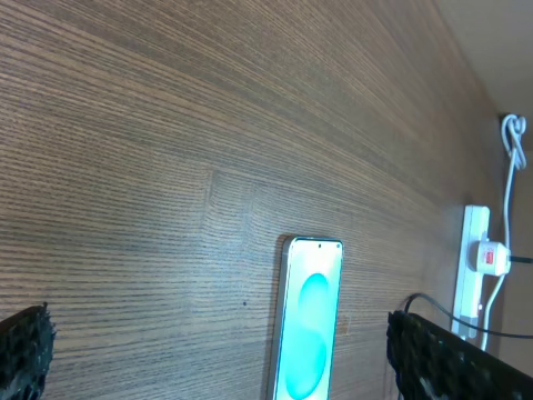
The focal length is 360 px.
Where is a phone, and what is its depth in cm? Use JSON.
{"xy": [313, 255], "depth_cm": 26.5}
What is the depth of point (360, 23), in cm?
31.6
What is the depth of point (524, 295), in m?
0.82
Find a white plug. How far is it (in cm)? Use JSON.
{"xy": [494, 253], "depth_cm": 51.6}
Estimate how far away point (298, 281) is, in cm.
25.4
